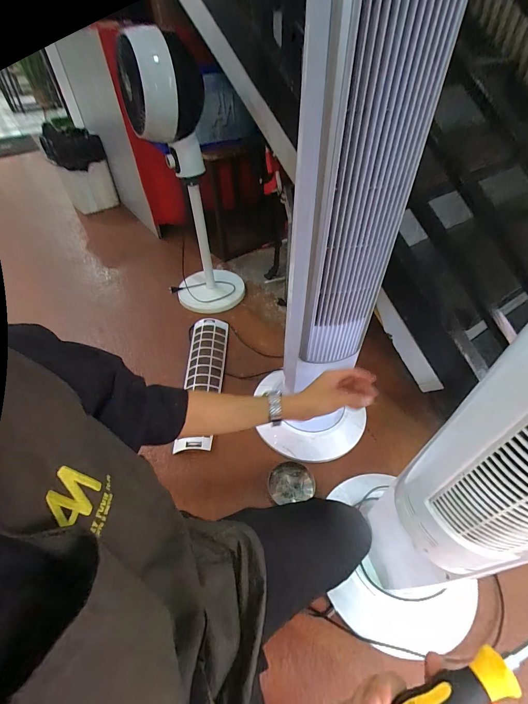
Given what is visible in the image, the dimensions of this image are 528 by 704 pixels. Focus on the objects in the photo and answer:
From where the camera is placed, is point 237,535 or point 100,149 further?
point 100,149

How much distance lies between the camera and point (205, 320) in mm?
1241

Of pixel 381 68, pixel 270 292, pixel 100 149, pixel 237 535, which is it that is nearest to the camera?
pixel 381 68

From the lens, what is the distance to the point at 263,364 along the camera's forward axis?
1.16m

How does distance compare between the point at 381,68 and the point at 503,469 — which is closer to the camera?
the point at 503,469

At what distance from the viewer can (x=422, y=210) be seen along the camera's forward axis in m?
0.86

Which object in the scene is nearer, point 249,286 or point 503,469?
point 503,469

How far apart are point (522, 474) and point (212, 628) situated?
403 millimetres

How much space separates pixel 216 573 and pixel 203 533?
0.06 m

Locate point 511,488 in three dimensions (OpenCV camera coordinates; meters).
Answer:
(0.231, 0.127, 0.292)

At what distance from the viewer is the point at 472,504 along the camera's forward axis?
13.52 inches

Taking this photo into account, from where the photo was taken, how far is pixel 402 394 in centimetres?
93.4

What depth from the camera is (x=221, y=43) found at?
976mm

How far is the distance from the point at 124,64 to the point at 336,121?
82.8 centimetres

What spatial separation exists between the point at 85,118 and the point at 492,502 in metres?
2.69

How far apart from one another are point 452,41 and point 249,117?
98.3 centimetres

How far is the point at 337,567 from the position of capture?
0.60 m

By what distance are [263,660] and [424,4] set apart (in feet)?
2.53

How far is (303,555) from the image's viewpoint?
0.60 meters

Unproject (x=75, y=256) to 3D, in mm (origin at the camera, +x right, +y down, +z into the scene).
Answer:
(-993, -503, 1649)

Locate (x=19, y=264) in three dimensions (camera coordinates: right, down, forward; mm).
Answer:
(-1268, -455, 1625)

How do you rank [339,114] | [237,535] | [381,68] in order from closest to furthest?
[381,68] → [339,114] → [237,535]

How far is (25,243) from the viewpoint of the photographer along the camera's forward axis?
5.498 feet
